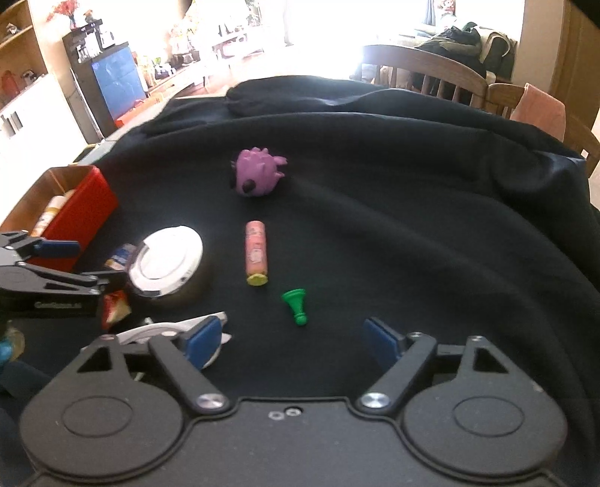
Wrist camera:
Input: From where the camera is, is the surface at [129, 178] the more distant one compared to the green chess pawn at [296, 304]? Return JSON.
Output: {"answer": true}
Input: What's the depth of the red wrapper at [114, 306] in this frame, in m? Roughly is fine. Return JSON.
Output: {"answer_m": 0.20}
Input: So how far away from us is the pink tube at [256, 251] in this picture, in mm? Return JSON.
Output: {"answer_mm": 230}
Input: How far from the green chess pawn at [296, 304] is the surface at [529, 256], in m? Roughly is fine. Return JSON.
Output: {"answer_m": 0.21}
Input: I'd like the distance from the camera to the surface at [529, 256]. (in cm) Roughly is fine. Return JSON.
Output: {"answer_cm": 18}
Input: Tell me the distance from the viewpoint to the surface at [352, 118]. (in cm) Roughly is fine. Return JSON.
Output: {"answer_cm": 27}
